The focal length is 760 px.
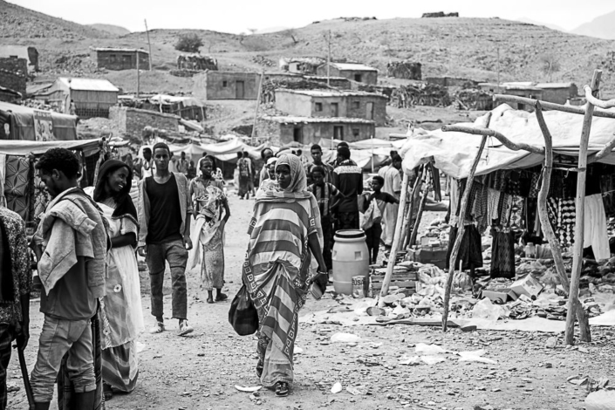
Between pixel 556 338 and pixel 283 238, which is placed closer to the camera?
pixel 283 238

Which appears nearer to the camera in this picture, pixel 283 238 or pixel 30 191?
pixel 283 238

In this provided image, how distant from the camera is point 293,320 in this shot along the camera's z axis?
5.10 metres

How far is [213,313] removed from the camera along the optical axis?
798 centimetres

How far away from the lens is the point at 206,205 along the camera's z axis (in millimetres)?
8516

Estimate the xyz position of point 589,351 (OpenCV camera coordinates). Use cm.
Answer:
(222, 115, 601)

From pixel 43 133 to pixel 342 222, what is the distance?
6239 millimetres

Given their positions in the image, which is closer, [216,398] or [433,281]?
[216,398]

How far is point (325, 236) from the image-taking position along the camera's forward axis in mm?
9742

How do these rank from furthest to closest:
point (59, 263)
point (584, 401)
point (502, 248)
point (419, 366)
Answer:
point (502, 248) > point (419, 366) > point (584, 401) > point (59, 263)

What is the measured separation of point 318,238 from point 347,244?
11.5 feet

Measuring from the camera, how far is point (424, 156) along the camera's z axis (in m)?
8.67

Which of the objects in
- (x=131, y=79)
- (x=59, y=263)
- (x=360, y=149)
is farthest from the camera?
(x=131, y=79)

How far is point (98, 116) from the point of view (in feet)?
131

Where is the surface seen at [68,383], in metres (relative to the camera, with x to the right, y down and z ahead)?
(-1.27, 0.95, 4.04)

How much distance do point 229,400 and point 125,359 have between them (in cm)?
72

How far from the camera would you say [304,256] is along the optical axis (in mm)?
5250

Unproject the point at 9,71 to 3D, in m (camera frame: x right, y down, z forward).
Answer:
(-13.55, -6.04, 34.59)

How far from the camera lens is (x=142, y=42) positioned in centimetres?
7600

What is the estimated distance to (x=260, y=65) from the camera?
65500 millimetres

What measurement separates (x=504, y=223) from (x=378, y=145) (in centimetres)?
1921

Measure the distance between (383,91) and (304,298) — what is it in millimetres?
45603

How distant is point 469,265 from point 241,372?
3.98 m
